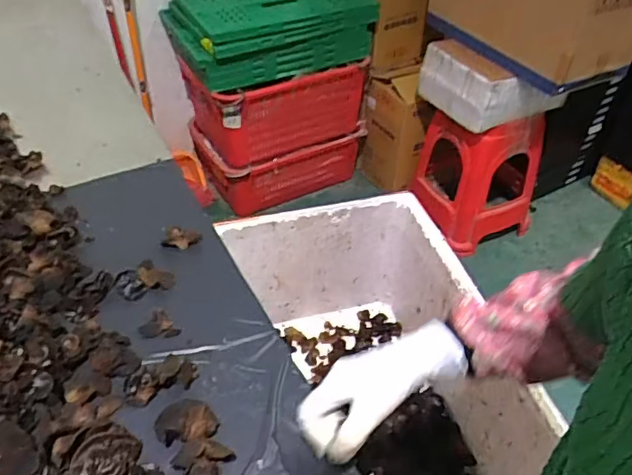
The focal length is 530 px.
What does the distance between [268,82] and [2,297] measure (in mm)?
1195

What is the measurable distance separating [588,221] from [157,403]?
1.840m

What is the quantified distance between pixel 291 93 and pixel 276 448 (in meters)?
1.358

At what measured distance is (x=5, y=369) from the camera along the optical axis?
0.524 m

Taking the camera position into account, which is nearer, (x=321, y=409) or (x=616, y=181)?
(x=321, y=409)

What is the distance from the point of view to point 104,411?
1.841 ft

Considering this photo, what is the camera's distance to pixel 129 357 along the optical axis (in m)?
0.609

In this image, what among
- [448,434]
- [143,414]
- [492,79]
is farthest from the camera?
[492,79]

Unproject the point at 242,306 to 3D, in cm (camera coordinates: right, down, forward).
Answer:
(-9.5, 8.8, 68.6)

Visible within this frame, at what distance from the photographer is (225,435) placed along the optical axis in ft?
1.816

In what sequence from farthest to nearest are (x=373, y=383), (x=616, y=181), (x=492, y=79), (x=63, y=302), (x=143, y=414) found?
1. (x=616, y=181)
2. (x=492, y=79)
3. (x=63, y=302)
4. (x=143, y=414)
5. (x=373, y=383)

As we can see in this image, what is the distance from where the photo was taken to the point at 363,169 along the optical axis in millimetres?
2070

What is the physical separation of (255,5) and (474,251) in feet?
3.578

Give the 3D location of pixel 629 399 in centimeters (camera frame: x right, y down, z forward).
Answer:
(15.7, 8.1, 26.8)

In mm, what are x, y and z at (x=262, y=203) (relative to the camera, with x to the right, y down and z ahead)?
(-200, -126, 1984)

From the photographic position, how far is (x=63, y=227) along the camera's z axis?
2.450ft

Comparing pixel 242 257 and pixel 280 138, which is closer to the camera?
pixel 242 257

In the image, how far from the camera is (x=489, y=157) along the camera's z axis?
165.6 centimetres

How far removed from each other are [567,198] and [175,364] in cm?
181.7

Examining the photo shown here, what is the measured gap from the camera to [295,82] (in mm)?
1703

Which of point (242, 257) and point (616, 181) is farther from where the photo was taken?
point (616, 181)

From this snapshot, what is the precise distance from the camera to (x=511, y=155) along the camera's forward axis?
1.663 metres

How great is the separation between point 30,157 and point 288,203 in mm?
1213
